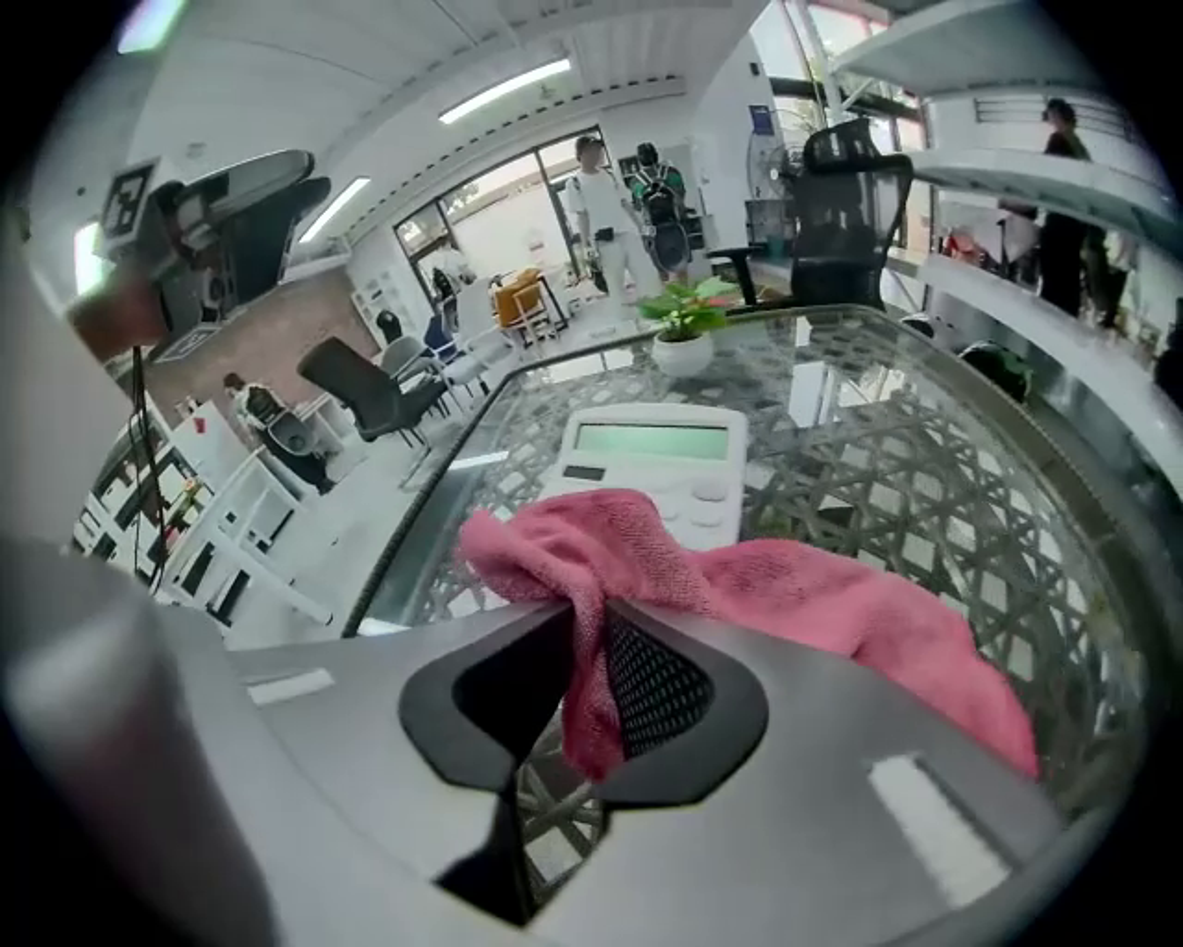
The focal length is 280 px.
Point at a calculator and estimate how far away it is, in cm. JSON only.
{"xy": [657, 463], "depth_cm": 16.3}
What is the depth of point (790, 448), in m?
0.191
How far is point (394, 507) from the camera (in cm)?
157.3
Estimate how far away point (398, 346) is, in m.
1.519
